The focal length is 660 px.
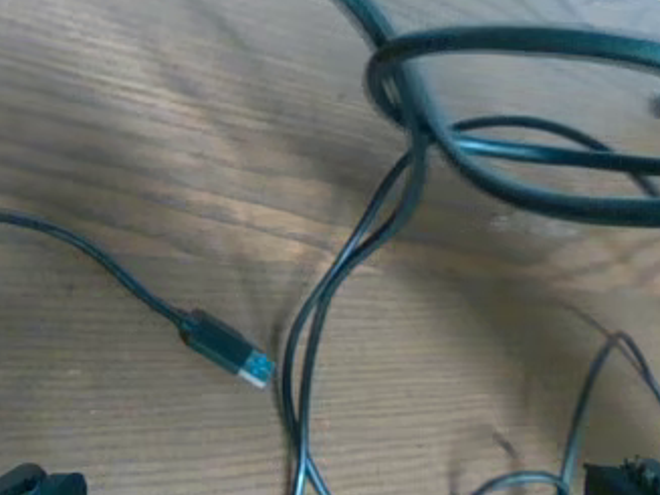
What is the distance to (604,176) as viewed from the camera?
0.53 m

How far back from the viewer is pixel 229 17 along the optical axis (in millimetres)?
376

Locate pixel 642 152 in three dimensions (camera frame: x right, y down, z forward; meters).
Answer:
(0.281, -0.085, 0.587)

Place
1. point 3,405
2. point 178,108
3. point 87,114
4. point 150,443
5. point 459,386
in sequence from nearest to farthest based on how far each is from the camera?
1. point 3,405
2. point 150,443
3. point 87,114
4. point 178,108
5. point 459,386

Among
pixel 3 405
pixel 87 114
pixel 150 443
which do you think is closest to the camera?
pixel 3 405

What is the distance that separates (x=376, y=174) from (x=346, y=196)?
0.03 m

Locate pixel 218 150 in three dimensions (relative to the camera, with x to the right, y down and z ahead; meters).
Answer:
(-0.057, -0.049, 0.338)

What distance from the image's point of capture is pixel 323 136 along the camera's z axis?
0.38 m

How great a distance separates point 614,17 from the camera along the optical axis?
647 mm

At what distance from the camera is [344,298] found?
0.34 m

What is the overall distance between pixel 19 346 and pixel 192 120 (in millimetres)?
142

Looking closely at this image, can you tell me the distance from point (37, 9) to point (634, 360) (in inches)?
16.87

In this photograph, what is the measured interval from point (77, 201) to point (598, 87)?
465 mm

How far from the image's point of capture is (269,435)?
294 millimetres

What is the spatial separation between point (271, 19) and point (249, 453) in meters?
0.25

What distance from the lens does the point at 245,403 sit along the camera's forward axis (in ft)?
0.96

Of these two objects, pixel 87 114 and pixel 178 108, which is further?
pixel 178 108

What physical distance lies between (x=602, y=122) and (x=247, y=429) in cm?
42.1

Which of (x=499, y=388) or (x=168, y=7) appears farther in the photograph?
(x=499, y=388)

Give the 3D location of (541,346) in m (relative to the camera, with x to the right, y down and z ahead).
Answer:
(0.134, 0.063, 0.412)

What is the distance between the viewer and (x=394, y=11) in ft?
1.51

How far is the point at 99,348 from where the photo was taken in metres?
0.27

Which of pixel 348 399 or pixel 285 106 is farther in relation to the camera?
pixel 285 106
